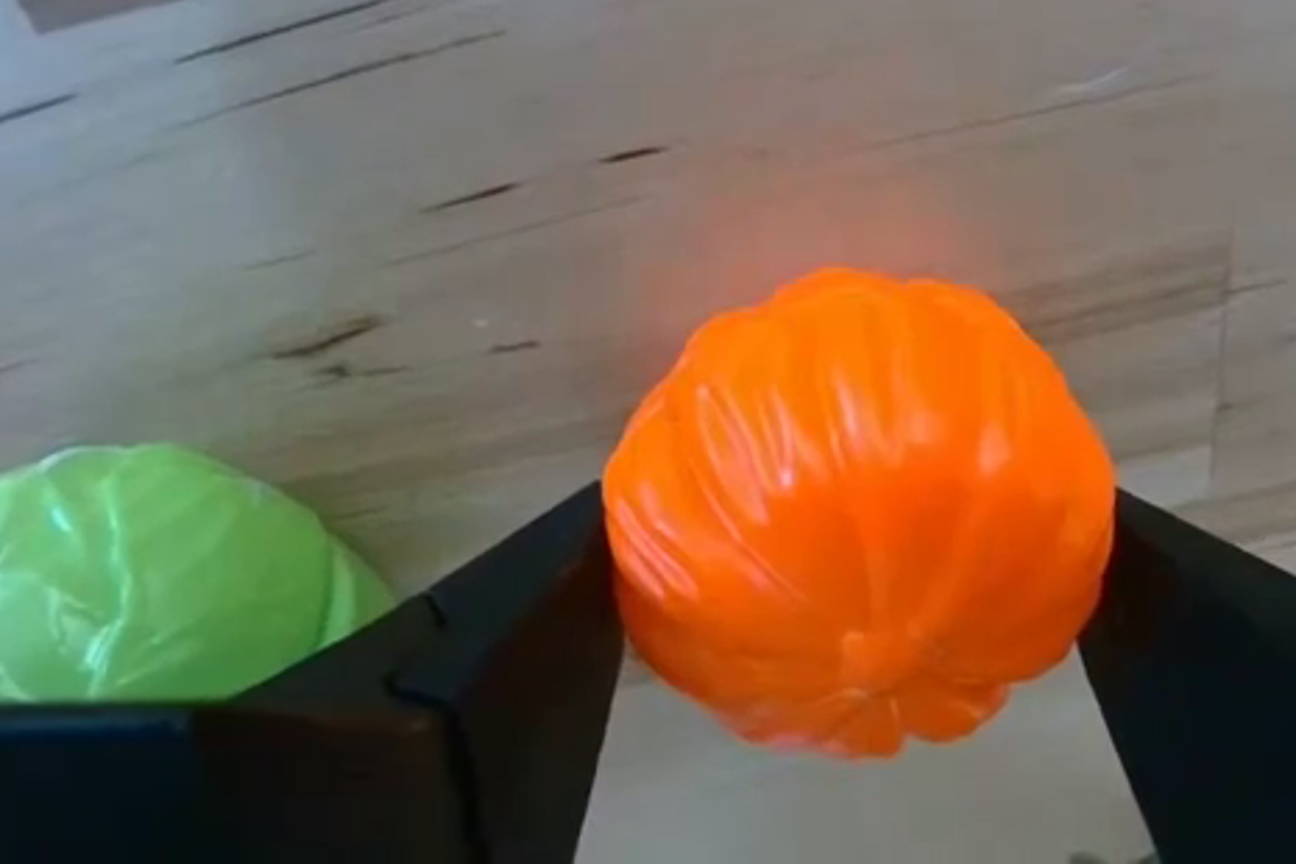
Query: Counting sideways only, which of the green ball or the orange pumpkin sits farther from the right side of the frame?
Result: The green ball.
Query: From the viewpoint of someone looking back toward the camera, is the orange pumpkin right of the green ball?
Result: No.
